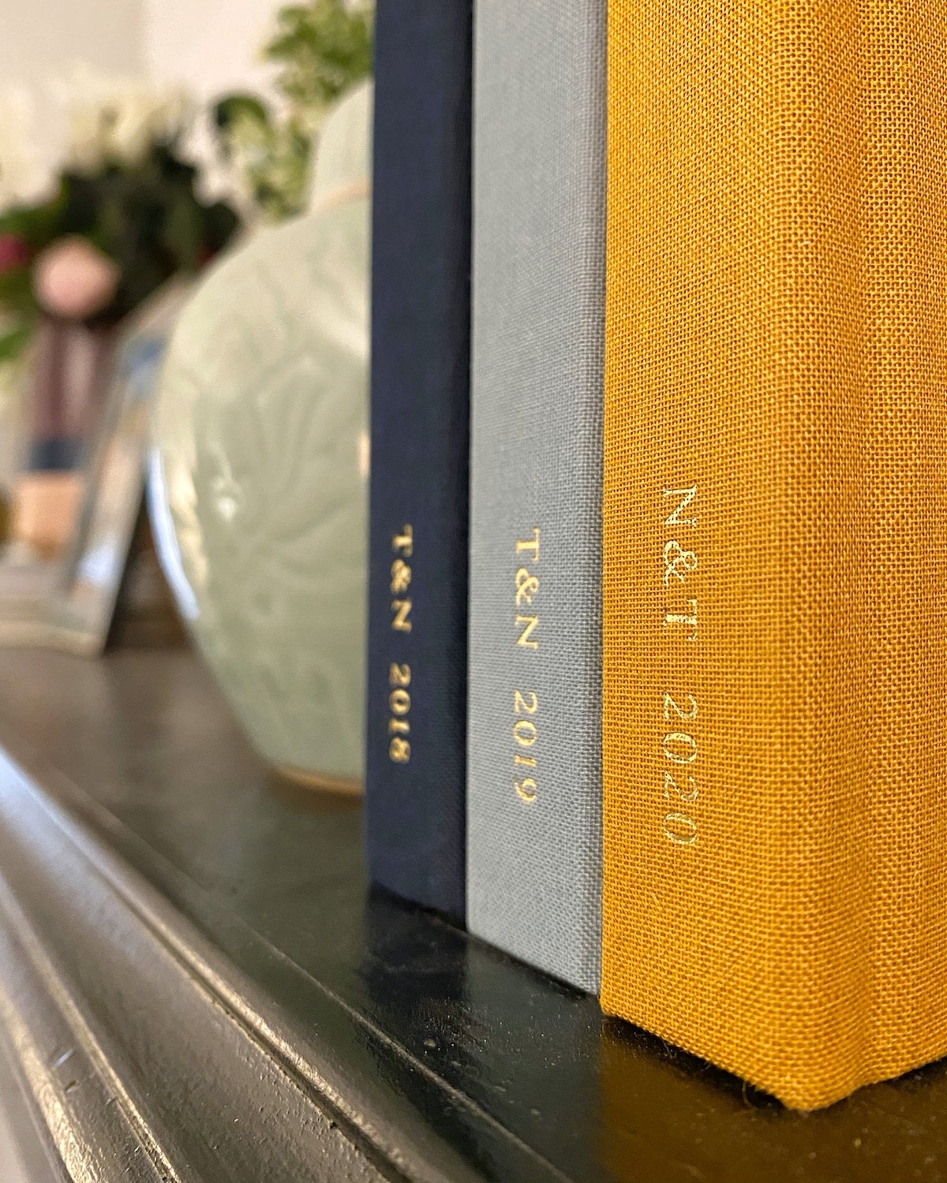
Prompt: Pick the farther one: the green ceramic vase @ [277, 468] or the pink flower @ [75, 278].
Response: Looks like the pink flower.

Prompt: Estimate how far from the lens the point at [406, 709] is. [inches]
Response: It's roughly 15.0in from the lens.

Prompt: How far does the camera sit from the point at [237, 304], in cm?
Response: I'd say 43.5cm.

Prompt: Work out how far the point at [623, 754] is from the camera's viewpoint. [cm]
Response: I'd estimate 33.6cm.

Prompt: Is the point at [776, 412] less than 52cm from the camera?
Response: yes

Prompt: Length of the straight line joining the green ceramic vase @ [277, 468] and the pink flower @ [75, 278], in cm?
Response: They're about 44.1cm apart.

